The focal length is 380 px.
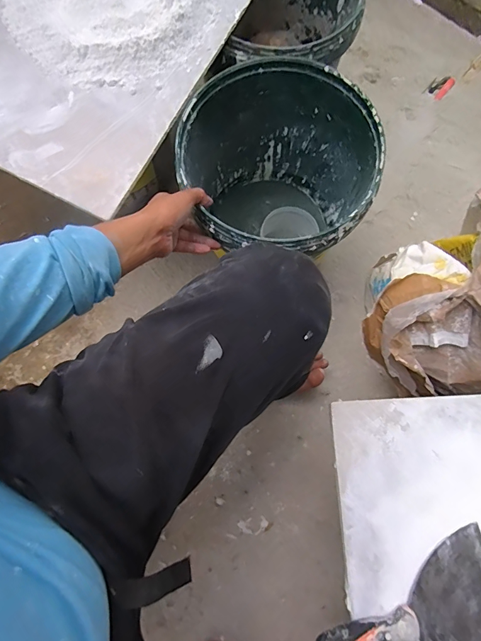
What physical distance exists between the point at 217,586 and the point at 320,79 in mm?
909

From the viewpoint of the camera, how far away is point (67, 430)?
1.079 ft

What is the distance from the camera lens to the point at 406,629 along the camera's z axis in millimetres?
392

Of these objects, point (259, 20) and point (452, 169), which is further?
point (452, 169)

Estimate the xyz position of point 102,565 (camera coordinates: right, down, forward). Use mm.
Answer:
(-125, 222, 341)

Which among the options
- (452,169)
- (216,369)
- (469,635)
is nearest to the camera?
(216,369)

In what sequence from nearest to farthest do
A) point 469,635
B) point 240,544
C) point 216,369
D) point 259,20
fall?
point 216,369 → point 469,635 → point 240,544 → point 259,20

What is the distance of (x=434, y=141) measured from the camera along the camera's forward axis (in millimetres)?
967

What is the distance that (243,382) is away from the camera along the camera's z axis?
0.309 meters

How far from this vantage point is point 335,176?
29.07 inches

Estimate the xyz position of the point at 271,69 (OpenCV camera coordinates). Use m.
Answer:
(0.049, -0.403, 0.603)

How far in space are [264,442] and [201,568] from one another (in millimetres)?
260

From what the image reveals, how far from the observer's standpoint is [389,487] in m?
0.434

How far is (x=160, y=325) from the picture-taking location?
0.318 meters

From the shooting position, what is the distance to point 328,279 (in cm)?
86.2

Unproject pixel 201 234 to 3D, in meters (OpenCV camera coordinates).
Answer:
(-0.059, -0.131, 0.571)

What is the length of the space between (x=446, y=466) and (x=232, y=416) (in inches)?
11.33

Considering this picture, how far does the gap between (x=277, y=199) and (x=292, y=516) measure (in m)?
0.682

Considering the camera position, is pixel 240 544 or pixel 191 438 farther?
pixel 240 544

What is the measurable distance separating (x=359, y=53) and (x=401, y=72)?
127mm

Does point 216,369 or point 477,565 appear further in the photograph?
point 477,565

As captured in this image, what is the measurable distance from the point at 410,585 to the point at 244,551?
0.393 m

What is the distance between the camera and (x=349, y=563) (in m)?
0.419
